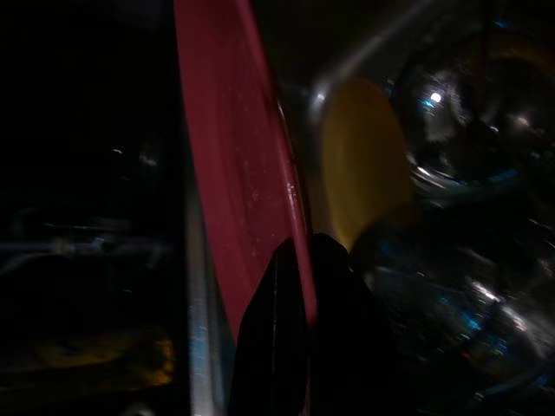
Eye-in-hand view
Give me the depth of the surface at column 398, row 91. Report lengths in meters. 0.370
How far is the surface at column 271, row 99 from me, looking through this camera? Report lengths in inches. 3.0
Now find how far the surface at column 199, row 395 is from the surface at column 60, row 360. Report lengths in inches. 6.0
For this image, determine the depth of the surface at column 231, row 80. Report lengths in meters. 0.180
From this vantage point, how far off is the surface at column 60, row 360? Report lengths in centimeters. 36.5
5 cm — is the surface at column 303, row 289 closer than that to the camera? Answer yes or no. no
